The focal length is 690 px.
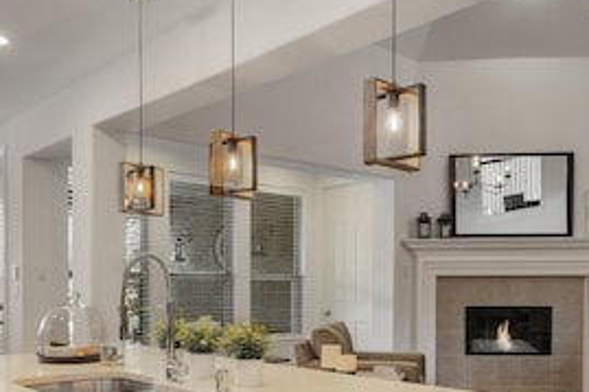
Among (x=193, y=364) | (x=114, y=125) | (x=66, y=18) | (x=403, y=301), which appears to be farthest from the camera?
(x=403, y=301)

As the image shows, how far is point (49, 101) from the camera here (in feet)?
17.7

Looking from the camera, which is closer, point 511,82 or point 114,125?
point 114,125

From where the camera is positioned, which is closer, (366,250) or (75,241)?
(75,241)

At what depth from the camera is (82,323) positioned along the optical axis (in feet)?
10.2

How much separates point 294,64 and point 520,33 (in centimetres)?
405

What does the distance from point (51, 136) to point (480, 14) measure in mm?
3907

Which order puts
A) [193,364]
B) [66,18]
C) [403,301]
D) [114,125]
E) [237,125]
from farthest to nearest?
[403,301], [237,125], [114,125], [66,18], [193,364]

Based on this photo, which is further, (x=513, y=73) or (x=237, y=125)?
(x=513, y=73)

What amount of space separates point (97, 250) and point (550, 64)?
4844 mm

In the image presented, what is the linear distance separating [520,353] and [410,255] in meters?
1.43

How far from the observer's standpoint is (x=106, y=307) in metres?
4.57

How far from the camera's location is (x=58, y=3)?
3.68m

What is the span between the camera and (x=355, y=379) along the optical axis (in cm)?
245

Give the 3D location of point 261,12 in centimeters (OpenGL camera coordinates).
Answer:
(-16, 84, -340)

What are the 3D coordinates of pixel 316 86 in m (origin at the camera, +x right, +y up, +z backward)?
(0.18, 0.91, -6.17)

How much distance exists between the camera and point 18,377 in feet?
7.94

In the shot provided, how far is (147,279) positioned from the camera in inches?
225

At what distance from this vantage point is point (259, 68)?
3.56 metres

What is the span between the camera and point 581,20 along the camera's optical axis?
264 inches

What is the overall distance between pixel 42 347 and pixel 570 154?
562 cm

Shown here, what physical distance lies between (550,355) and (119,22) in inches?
199

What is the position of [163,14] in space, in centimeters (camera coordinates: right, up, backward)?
(-70, 94, -382)
